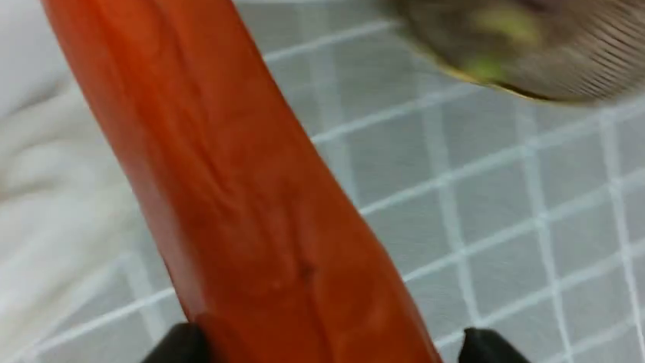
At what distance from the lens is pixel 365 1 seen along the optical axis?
291 mm

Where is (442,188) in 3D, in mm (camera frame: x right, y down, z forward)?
(55, 3, 319)

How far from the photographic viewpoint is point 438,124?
31.3cm

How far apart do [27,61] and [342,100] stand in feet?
0.401

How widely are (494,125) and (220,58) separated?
234 millimetres

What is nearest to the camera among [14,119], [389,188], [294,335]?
[294,335]

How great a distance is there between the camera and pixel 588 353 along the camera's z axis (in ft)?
1.202

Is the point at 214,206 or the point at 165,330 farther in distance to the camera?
the point at 165,330

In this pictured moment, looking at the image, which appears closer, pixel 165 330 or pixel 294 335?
pixel 294 335

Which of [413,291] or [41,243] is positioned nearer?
[41,243]

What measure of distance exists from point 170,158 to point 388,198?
0.207m

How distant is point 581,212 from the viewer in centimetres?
35.2

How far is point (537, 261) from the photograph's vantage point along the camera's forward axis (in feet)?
1.135

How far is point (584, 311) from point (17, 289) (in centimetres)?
27.3

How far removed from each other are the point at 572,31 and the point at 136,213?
209 mm

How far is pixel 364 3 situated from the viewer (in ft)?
0.955

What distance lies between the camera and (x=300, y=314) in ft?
0.343

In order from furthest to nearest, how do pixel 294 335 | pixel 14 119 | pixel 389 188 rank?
pixel 389 188 → pixel 14 119 → pixel 294 335

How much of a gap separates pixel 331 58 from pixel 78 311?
0.143 m

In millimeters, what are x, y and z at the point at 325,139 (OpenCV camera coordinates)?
(1, -18, 294)

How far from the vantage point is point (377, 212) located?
30.8 centimetres

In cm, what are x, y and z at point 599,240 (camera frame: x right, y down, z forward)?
(14.3, 3.0, 35.9)

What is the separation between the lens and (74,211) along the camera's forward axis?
10.30 inches
